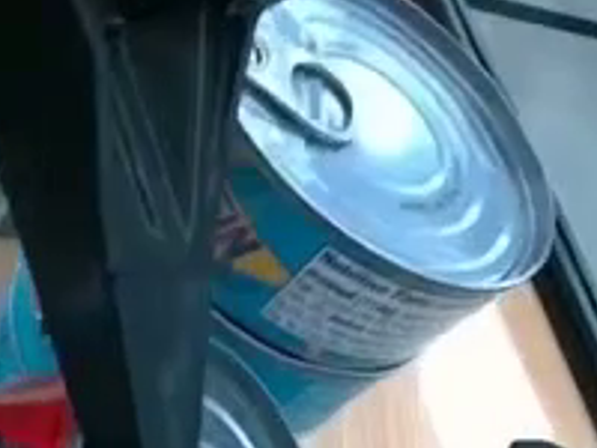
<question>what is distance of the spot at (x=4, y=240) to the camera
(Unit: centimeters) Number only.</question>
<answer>28.2</answer>
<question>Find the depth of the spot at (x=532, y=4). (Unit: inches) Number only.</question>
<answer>109.8</answer>
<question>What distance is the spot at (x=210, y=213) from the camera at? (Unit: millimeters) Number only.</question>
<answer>132</answer>
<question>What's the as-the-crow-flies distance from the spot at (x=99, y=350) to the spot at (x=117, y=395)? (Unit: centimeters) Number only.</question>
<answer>0.6</answer>
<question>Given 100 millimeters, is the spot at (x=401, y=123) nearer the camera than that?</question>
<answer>No</answer>
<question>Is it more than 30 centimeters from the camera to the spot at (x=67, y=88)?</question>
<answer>No</answer>
